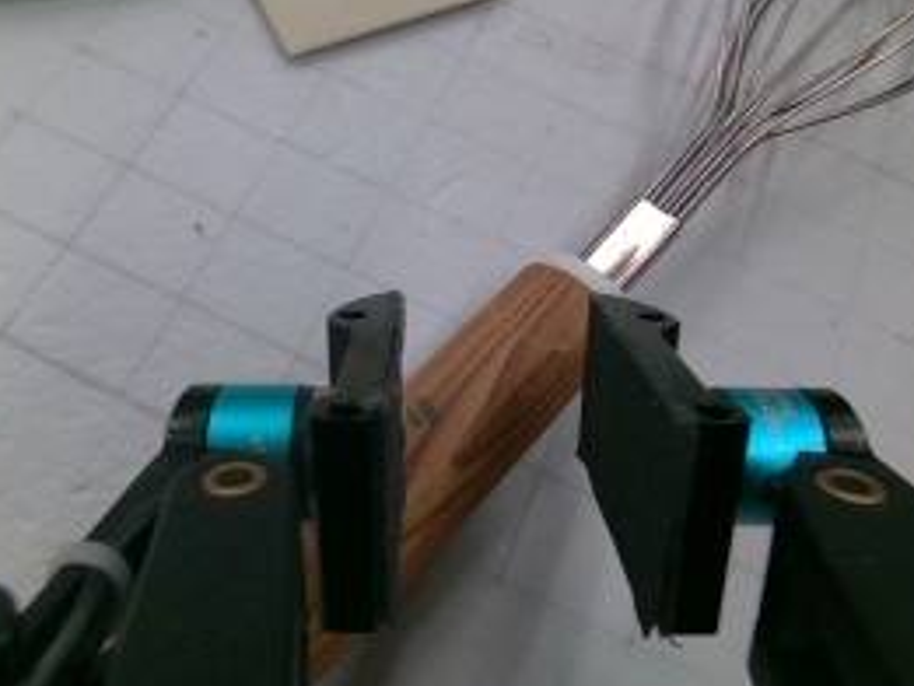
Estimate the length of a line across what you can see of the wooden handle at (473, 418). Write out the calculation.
True span ≈ 1.9 cm
Edges: (418, 371), (516, 456)
Apparent span = √((516 − 418)² + (456 − 371)²) = 130 px
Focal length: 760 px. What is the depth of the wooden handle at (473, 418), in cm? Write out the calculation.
Distance from the camera = focal length × true span ÷ apparent span = 760 × 1.9 ÷ 130 = 11.1 cm
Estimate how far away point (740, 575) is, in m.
0.12
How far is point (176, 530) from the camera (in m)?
0.06
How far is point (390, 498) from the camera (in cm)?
7.6
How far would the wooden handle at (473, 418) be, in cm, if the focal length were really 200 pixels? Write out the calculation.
Distance from the camera = focal length × true span ÷ apparent span = 200 × 1.9 ÷ 130 = 2.9 cm
